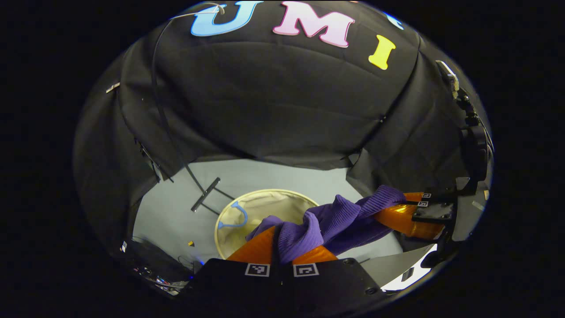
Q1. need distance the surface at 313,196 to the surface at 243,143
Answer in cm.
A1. 60.8 centimeters.

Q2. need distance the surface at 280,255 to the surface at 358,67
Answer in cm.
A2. 71.1 centimeters.

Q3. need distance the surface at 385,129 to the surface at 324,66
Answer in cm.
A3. 68.8 centimeters.

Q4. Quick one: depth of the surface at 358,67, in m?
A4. 0.415 meters.

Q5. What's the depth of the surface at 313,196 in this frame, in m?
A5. 0.931 meters.

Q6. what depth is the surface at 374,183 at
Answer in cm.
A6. 97.2 centimeters.

